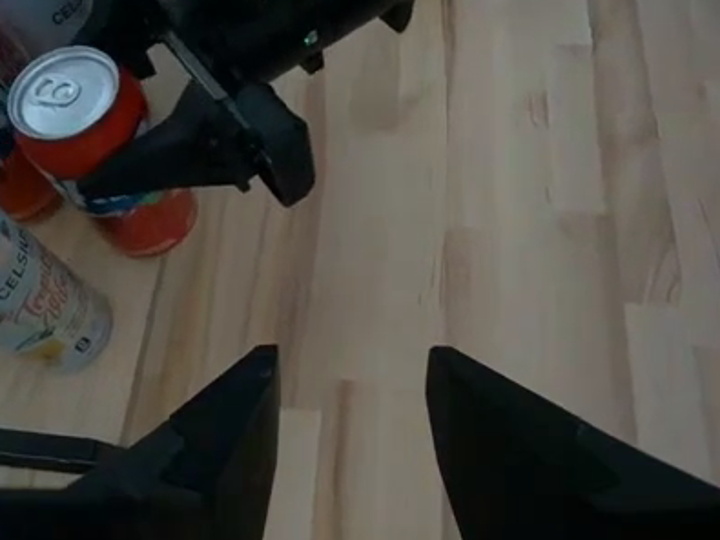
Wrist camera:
How far is it from point (715, 369) over to point (314, 139)? Measure in centimeters. Use a full sentence.
The Euclidean distance from point (715, 369) to point (314, 139) measures 38.4 centimeters.
Does point (137, 134) lie beyond 59 centimeters of the camera?
No.
Can you tell me whether point (715, 369) or point (248, 73) is closer to the camera? Use a full sentence.
Between point (715, 369) and point (248, 73), the one that comes first in depth is point (248, 73).
Quick check: how far is point (137, 134) from point (316, 373)? Measure in centimeters. Use a full sentence.
Measured in 3D, the distance from point (137, 134) to point (316, 373) is 25.9 centimeters.
